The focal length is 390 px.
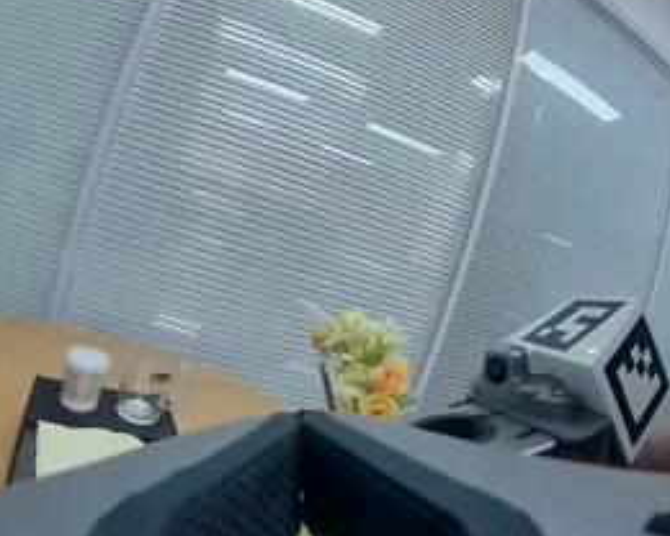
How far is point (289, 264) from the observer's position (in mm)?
1053

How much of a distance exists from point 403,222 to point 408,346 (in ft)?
1.26

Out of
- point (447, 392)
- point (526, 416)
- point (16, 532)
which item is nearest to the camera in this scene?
point (16, 532)

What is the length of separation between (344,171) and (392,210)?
18.4 cm

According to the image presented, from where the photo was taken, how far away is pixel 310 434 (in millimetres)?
110

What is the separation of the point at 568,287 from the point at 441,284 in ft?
1.84

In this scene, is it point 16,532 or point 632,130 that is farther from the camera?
point 632,130

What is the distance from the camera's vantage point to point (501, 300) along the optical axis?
1.28m

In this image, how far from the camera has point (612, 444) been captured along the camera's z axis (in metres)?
0.18

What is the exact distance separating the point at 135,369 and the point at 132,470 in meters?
0.47

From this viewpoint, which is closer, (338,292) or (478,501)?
(478,501)

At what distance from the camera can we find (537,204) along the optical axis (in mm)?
1260

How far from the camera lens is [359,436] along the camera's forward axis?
105 mm

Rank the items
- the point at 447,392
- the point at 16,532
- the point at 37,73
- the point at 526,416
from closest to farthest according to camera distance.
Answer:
the point at 16,532 < the point at 526,416 < the point at 37,73 < the point at 447,392

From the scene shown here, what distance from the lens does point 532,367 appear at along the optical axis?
0.23 meters

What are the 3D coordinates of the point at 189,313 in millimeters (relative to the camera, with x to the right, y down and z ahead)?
(-386, 128, 1000)

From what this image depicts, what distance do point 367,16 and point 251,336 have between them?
0.98 metres

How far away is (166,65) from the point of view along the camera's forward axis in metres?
0.86

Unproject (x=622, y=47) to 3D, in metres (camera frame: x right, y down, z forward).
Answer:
(1.240, -0.869, 1.297)

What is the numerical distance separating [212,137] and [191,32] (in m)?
0.30

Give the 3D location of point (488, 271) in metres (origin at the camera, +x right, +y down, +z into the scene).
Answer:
(0.497, 0.019, 1.243)

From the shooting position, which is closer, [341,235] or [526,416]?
[526,416]

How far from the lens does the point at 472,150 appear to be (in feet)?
3.78
